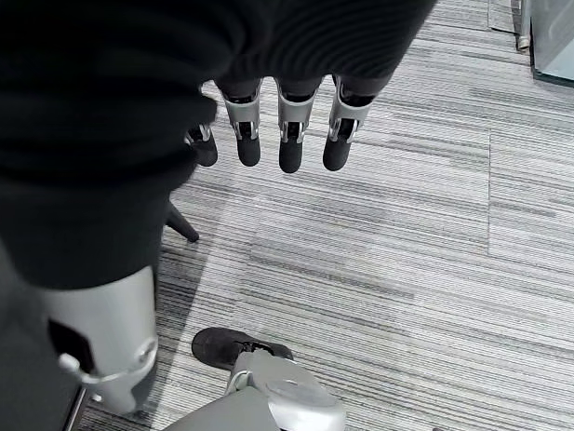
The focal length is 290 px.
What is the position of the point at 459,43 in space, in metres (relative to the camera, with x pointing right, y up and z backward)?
(0.440, 0.441, -0.816)

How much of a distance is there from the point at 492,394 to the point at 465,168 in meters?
0.445

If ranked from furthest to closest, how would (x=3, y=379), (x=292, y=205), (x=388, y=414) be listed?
(x=292, y=205) → (x=388, y=414) → (x=3, y=379)

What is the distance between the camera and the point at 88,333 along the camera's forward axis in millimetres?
74

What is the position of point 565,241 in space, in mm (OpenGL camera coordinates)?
(554, -53, -621)

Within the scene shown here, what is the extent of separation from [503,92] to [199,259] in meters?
0.813

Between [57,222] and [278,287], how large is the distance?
0.538m

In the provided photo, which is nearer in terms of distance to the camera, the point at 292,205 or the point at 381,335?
the point at 381,335

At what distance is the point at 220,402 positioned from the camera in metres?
0.165

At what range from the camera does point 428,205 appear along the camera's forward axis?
0.648 m

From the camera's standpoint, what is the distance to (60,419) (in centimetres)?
27.9

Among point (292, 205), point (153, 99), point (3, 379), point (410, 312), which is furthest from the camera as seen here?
point (292, 205)

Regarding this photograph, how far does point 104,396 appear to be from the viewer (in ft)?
0.279

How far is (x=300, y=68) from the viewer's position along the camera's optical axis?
7.8 cm

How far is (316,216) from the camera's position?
24.98 inches

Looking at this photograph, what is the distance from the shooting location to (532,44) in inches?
31.60

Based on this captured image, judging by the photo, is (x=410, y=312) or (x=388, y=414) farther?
(x=410, y=312)

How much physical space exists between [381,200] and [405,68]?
37.1cm

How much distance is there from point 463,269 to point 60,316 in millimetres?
666

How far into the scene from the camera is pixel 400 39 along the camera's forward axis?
0.072 m

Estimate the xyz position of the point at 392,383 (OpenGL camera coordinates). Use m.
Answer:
(0.184, -0.296, -0.517)

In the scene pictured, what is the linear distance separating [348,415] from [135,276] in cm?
54.9

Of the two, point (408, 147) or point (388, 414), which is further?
point (408, 147)
